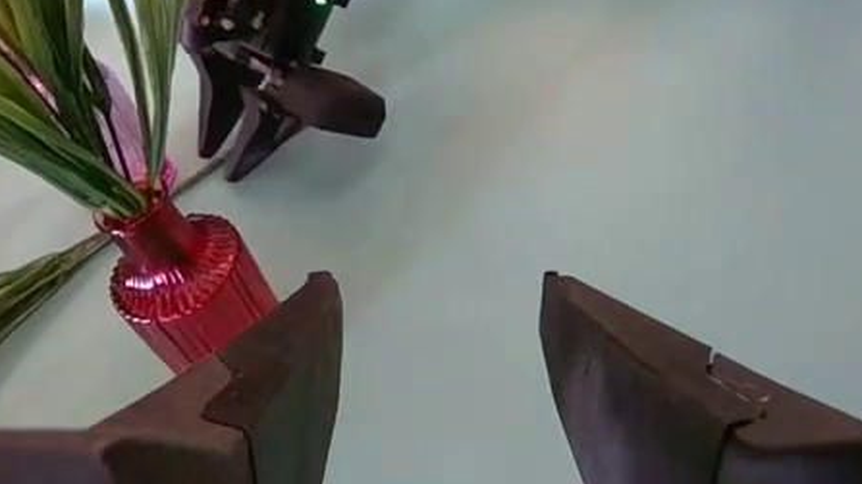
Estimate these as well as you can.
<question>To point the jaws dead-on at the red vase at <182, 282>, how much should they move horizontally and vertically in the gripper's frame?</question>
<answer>Left 0.094m; down 0.066m</answer>
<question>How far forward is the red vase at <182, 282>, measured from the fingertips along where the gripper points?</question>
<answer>0.129m</answer>
